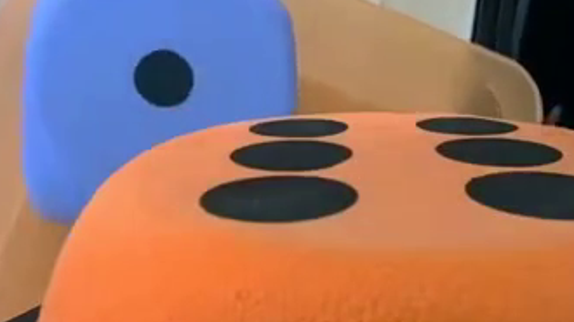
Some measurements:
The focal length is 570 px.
- Estimate how far from the lens the purple die near (160, 79) is.
- 17.7 centimetres
- Figure out whether the orange die near (423, 305) or the point at (100, 56) is nearer the camera.
- the orange die near (423, 305)
- Pick the farther one: the point at (308, 201) or the point at (226, 96).
- the point at (226, 96)
- Give me the direct distance from the purple die near (160, 79) to the orange die near (423, 305).
- 13.6 centimetres
- Work out how far the point at (571, 296) is from the point at (308, 201).
- 3.4 centimetres
- Along the viewing direction, how far away is the point at (571, 296)?
- 5.8 centimetres
- Can you measure the point at (545, 187) to the point at (324, 241)?
- 3.5 centimetres
